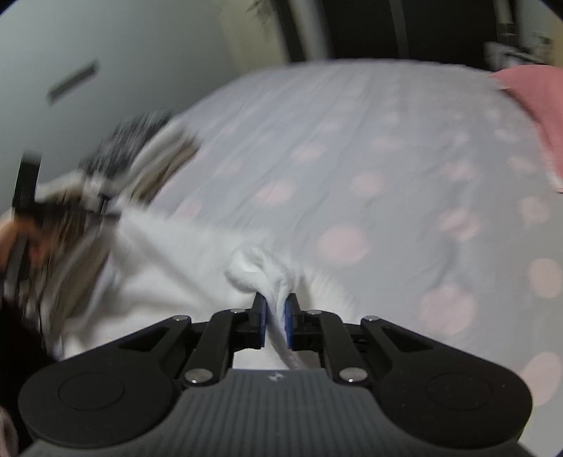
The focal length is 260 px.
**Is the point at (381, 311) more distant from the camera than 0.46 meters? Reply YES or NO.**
NO

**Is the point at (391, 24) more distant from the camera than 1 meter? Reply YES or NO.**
YES

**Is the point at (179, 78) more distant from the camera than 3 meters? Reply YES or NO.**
NO

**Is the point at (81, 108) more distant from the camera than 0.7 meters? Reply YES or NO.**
YES

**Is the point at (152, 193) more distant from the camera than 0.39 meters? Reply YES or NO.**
YES

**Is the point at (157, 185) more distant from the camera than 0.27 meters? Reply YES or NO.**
YES

